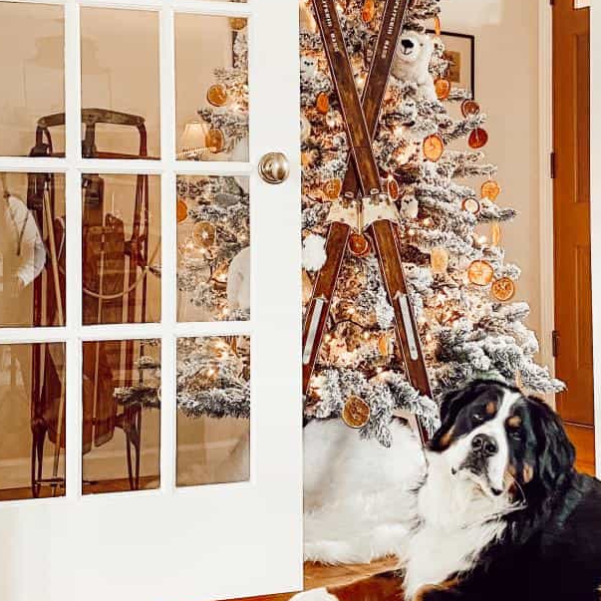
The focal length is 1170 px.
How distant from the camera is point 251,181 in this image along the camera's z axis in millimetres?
2654

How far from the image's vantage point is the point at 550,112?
569 cm

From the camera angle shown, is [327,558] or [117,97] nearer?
[117,97]

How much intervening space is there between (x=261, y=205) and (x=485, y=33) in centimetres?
330

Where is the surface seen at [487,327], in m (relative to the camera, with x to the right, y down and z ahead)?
(0.60, 0.09, 3.71)

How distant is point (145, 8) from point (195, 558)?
1212 millimetres

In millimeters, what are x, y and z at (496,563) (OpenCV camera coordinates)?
(382, 511, 2284)

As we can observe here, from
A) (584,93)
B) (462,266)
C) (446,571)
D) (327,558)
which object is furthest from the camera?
(584,93)

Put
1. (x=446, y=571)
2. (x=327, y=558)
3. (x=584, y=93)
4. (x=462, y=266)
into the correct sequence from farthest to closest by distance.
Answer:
1. (x=584, y=93)
2. (x=462, y=266)
3. (x=327, y=558)
4. (x=446, y=571)

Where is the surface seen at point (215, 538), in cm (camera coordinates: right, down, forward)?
(-18, 52, 264)

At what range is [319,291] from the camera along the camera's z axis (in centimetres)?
338

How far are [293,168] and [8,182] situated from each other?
0.62 meters

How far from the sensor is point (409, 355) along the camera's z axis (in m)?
3.45

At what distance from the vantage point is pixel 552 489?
2.33m

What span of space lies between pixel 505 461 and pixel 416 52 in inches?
65.9

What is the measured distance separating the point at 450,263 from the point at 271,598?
54.2 inches

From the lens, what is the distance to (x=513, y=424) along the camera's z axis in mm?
2418

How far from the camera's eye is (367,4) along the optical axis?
3574 millimetres

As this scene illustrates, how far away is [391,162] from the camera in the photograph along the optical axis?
3.68 meters

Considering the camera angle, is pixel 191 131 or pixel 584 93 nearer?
pixel 191 131

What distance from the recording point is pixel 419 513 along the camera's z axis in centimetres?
253

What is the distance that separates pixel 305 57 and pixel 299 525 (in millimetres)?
1486

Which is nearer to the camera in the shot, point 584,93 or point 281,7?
point 281,7
